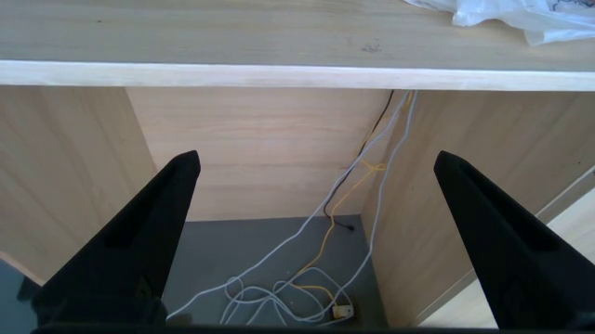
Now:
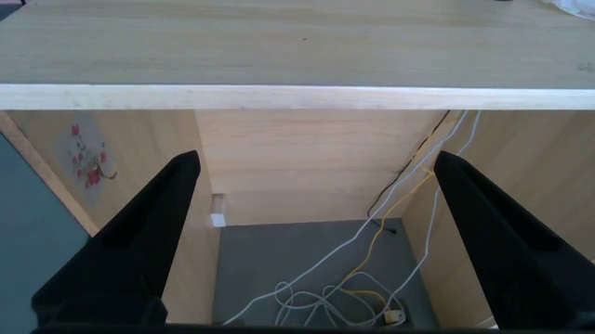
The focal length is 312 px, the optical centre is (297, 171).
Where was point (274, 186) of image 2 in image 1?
[224, 181]
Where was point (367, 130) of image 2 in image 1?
[308, 125]
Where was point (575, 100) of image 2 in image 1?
[293, 73]
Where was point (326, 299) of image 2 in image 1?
[276, 294]
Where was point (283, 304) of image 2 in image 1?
[232, 299]
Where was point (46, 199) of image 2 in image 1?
out of view
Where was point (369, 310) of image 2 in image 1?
[318, 305]
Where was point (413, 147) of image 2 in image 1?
[358, 143]
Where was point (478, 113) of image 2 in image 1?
[411, 108]
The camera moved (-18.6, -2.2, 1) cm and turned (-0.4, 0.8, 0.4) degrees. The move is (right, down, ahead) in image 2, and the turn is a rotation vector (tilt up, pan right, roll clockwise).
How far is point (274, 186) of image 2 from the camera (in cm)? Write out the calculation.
Match in image 1: (224, 181)
Lens distortion: small
Without the rotation = (224, 181) rotated by (0.4, -0.8, -0.4) degrees = (219, 179)
Parallax in x = 219 - 274 = -55 px
Pixels from centre = 219 - 297 = -78 px
Depth = (focal length · move right - pixels from centre · move ahead) / parallax = (312 · (-18.6) - (-78) · 1) / (-55) = (-5803.2 - (-78)) / (-55) = -5725.2 / (-55) = 104.1 cm
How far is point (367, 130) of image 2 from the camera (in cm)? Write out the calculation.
Match in image 1: (308, 125)
Lens distortion: small
Without the rotation = (308, 125) rotated by (0.4, -0.8, -0.4) degrees = (303, 123)
Parallax in x = 303 - 367 = -64 px
Pixels from centre = 303 - 297 = 6 px
Depth = (focal length · move right - pixels from centre · move ahead) / parallax = (312 · (-18.6) - 6 · 1) / (-64) = (-5803.2 - 6) / (-64) = -5809.2 / (-64) = 90.8 cm
